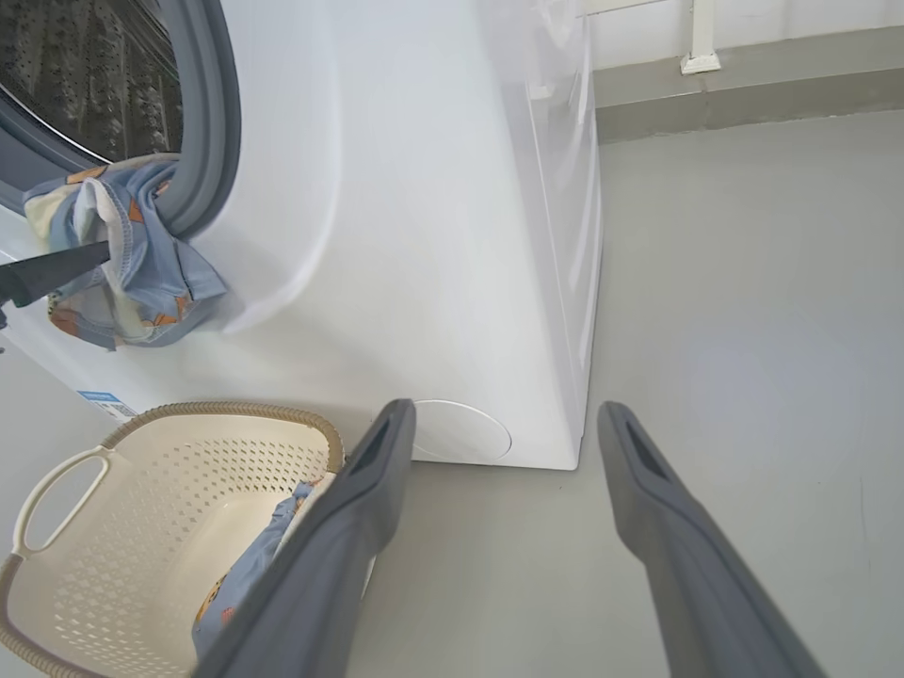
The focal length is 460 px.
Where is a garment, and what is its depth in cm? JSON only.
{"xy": [145, 264], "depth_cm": 31.1}
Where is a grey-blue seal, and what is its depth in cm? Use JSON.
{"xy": [216, 112], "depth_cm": 25.1}
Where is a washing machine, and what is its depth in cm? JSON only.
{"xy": [435, 234], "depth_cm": 25.9}
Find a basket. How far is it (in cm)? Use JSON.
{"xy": [218, 411], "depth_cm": 44.3}
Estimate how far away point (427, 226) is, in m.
0.255
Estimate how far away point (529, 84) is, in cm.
22.3
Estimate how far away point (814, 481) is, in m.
0.388
